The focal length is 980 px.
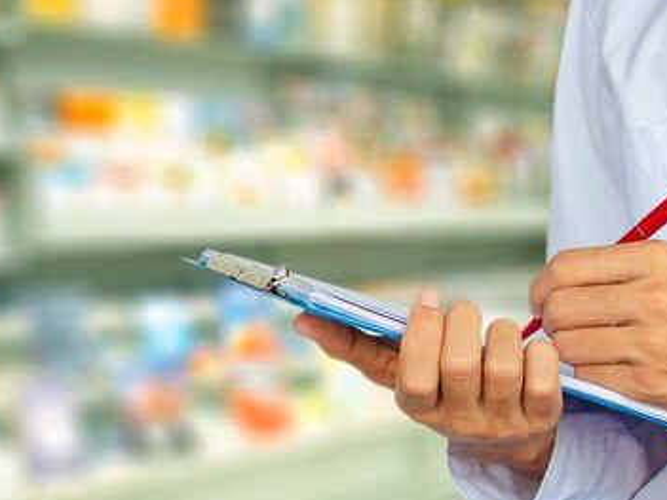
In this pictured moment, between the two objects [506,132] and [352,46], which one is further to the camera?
[506,132]

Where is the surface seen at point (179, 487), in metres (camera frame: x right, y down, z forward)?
(-0.54, 0.84, 3.42)

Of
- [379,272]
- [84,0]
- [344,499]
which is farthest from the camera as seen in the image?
[379,272]

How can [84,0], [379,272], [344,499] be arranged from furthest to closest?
1. [379,272]
2. [344,499]
3. [84,0]

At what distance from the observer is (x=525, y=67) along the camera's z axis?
5.22m

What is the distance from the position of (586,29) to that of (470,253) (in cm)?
458

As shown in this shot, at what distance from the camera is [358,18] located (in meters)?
4.23

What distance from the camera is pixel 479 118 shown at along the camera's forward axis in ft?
17.0

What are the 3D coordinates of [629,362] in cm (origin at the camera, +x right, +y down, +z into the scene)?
(22, 8, 75)

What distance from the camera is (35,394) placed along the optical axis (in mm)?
3116

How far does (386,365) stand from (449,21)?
4.00m

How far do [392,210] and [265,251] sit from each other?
1.98 feet

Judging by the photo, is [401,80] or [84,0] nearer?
[84,0]

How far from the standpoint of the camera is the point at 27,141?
3.14m

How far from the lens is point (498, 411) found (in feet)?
2.50

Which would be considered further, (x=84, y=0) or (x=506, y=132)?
(x=506, y=132)

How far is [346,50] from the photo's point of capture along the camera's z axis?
417cm

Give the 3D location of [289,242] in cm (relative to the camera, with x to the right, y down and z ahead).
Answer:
(-20, -3, 440)

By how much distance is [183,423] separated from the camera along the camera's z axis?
138 inches

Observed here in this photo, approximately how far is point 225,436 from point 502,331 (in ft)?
9.70

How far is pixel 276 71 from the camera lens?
13.8 feet

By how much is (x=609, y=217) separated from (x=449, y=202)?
372 centimetres

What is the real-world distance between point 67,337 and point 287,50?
1.47 metres
